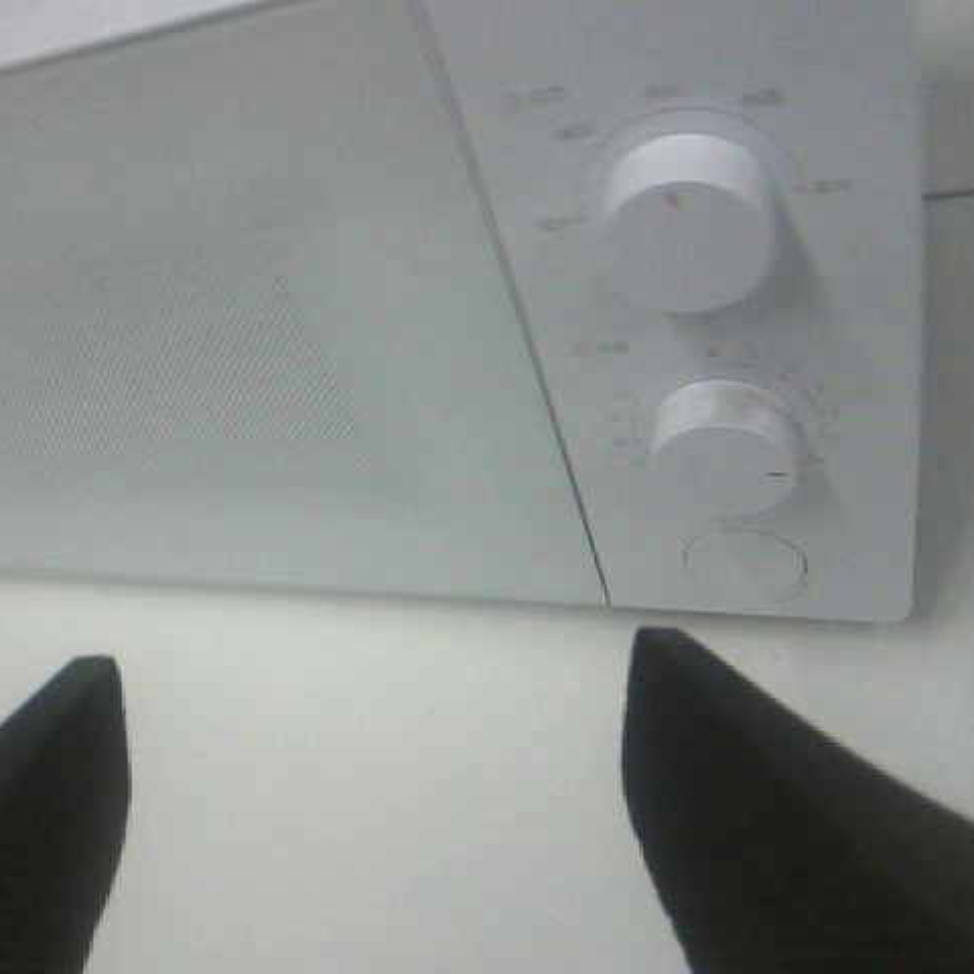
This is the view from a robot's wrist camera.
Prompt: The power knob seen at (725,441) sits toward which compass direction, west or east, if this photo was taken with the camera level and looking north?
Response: East

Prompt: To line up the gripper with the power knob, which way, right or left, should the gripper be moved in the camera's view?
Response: Right

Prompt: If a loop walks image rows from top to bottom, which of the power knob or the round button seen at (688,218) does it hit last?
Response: The power knob

